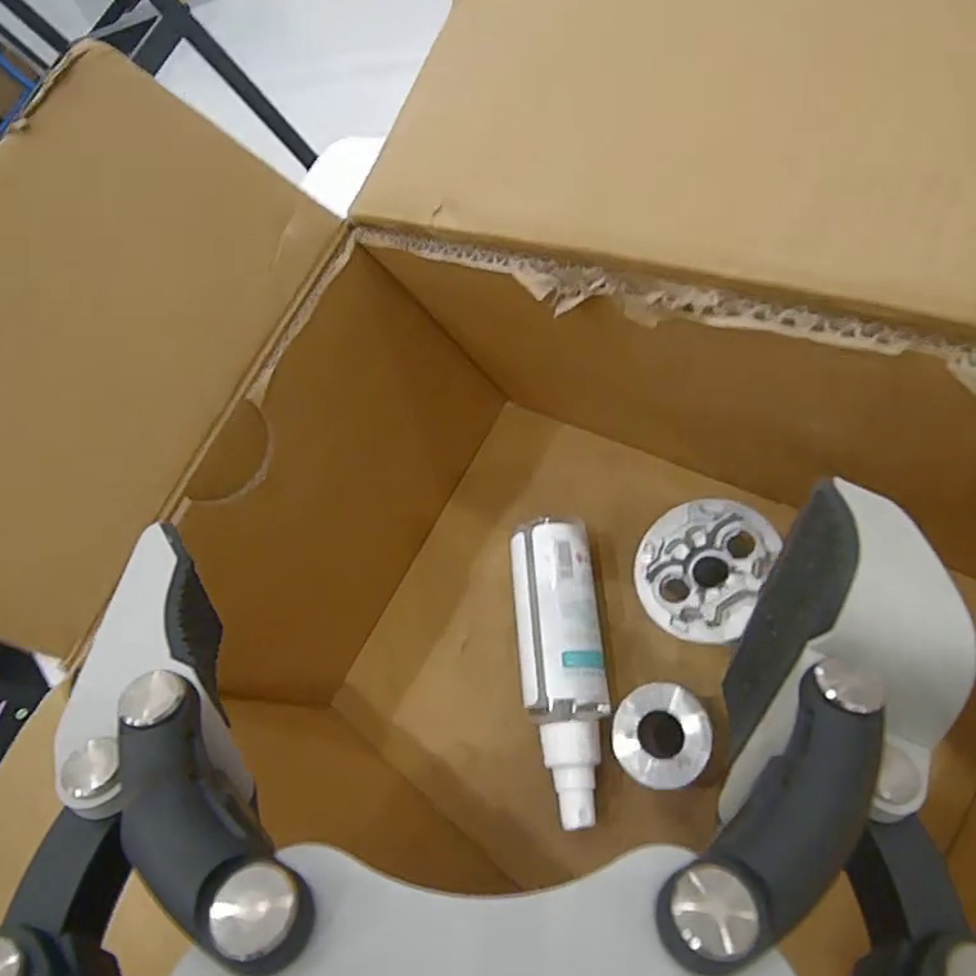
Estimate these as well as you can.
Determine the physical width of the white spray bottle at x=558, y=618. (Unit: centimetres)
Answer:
Approx. 3.9 centimetres
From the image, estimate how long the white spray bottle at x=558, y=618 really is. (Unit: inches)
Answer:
Approx. 5.3 inches
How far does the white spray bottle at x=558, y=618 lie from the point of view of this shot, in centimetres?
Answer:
Approx. 28.4 centimetres
